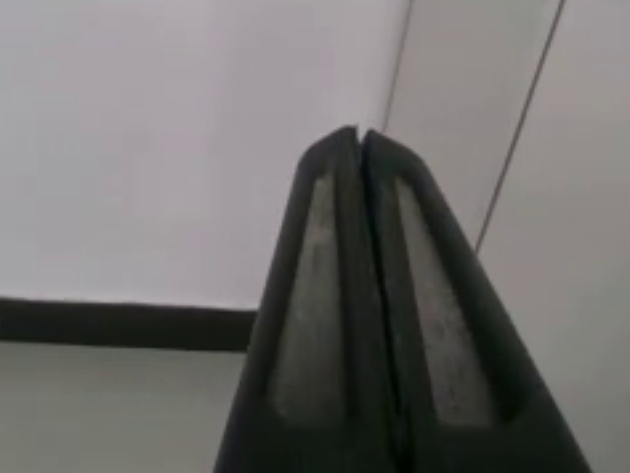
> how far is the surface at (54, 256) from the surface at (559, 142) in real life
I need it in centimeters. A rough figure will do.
61 centimeters
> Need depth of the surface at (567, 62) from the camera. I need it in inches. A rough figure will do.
20 inches
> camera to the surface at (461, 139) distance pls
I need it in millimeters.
624 millimeters
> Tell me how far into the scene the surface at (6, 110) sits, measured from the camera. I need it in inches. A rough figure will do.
33 inches
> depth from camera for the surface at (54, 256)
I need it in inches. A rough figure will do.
38 inches
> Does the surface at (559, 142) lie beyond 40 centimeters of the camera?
yes
